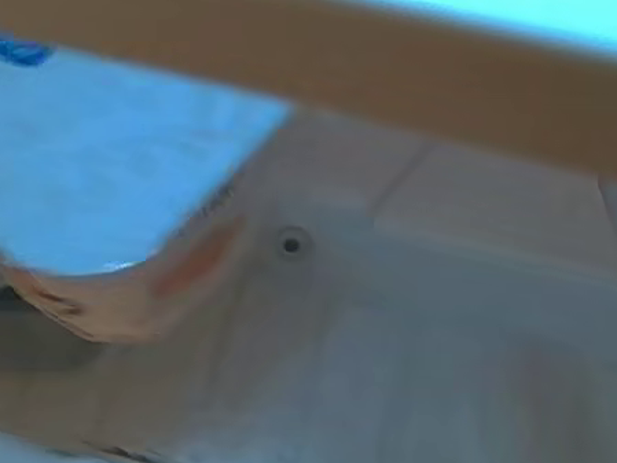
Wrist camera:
Would you say the spot at pixel [536, 400] lies more than 400 mm from where the camera is? Return a boolean. False
Where along the depth axis is the spot at pixel [428, 460], counting from the camera? 289 mm
Camera-to-spot at pixel [352, 269] range? 313 mm
How far do you reckon the spot at pixel [50, 378] is from the spot at pixel [352, 269]? 108 mm
Depth of the spot at pixel [348, 441] from the viewer? 289 mm
Is the separation between the spot at pixel [57, 355] and the camera under 200 mm? Return a boolean. False
I want to know how far the spot at pixel [318, 271] is from the camera. 312 mm
